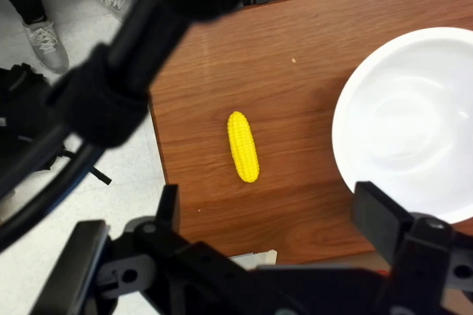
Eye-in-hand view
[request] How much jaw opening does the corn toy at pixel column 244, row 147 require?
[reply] 3.1 centimeters.
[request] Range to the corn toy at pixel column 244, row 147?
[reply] 40.5 centimeters.
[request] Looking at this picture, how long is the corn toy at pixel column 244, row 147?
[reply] 9.3 centimeters.
